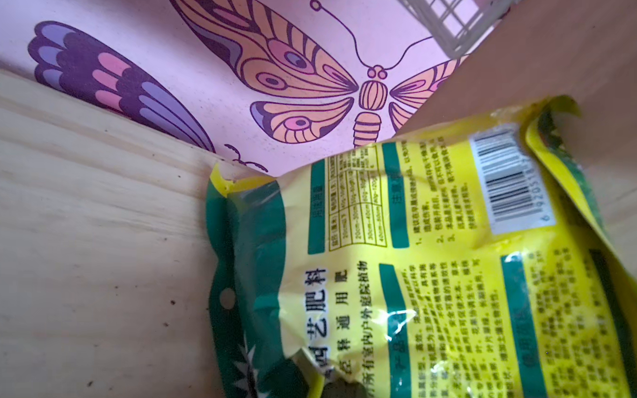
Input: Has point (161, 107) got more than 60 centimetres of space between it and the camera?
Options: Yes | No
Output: No
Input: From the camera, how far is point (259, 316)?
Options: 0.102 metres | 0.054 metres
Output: 0.102 metres
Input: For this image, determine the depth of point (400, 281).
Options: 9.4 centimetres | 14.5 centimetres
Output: 9.4 centimetres
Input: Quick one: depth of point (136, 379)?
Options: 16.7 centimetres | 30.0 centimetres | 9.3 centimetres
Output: 9.3 centimetres
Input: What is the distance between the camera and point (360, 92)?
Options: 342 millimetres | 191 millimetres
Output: 342 millimetres
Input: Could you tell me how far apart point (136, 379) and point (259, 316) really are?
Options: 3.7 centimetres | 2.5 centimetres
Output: 3.7 centimetres
